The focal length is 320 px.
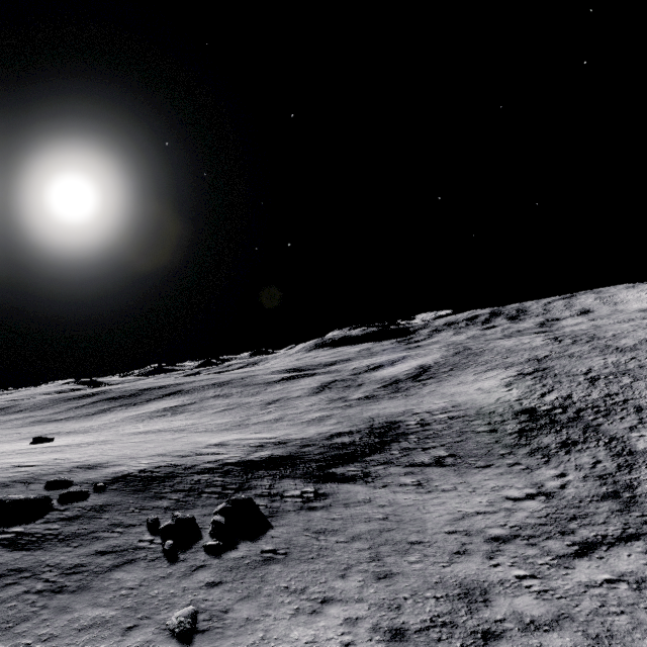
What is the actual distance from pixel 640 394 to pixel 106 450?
4588 centimetres

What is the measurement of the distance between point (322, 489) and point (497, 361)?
168 ft

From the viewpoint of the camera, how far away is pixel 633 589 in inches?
387

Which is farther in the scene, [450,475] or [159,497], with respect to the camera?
[450,475]

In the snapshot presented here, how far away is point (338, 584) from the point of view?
32.7ft

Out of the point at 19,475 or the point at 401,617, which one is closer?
the point at 401,617

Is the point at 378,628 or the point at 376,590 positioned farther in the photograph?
the point at 376,590

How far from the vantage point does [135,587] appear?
9.18 metres

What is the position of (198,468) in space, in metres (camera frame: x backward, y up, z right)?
(-20.14, -9.03, -7.77)

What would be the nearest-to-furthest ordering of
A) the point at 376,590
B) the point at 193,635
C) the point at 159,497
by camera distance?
the point at 193,635, the point at 376,590, the point at 159,497

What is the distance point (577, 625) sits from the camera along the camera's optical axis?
8422mm

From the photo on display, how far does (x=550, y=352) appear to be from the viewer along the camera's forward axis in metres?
56.7

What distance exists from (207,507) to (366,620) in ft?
29.8

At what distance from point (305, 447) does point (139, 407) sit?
187ft

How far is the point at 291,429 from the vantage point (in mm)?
32781

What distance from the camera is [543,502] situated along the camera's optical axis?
15.9m

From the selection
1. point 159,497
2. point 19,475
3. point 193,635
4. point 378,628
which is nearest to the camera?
point 193,635

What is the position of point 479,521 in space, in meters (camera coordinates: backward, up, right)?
(-14.34, -8.76, 6.92)

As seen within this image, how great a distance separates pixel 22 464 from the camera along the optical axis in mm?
19141

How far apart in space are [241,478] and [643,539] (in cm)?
1828

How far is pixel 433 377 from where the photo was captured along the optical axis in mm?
56062

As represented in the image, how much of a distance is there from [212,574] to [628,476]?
21.4 meters

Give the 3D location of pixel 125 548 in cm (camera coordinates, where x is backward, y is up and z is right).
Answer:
(-1116, -776, -682)
